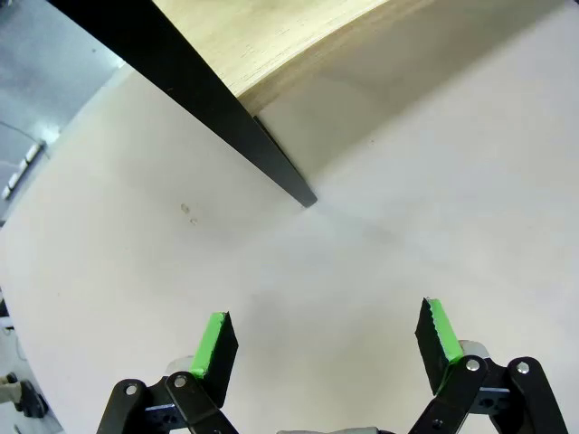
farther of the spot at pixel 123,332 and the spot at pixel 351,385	the spot at pixel 123,332
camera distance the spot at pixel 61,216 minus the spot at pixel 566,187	9 centimetres
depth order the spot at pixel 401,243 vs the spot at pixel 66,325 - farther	the spot at pixel 66,325
